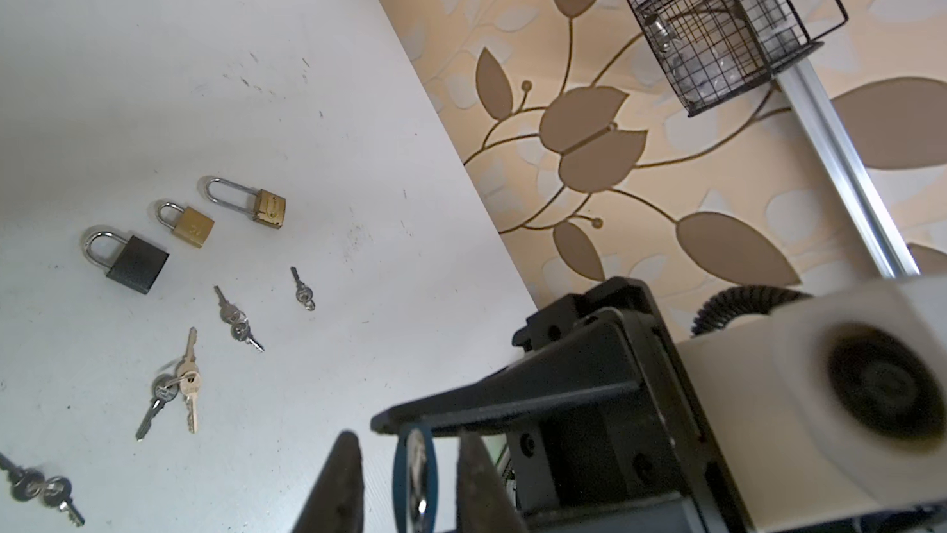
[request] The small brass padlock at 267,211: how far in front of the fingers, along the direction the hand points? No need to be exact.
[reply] Around 0.30 m forward.
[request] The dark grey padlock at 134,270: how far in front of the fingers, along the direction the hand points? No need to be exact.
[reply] Around 0.20 m forward.
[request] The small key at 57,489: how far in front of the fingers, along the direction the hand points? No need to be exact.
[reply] Around 0.10 m forward.
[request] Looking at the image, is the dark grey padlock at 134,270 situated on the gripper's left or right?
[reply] Pretty sure it's left.
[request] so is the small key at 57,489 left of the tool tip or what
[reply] yes
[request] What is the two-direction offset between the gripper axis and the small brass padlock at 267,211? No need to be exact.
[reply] Move 0.13 m to the left and 0.09 m down.
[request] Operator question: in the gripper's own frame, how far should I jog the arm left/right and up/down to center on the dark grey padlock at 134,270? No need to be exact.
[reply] To line the gripper up with the dark grey padlock at 134,270 in its own frame, it should move 0.20 m to the left and 0.08 m down.
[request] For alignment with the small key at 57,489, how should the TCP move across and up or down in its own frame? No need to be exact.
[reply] Aligning the claw with the small key at 57,489 in the tool frame takes 0.20 m to the left and 0.16 m down.
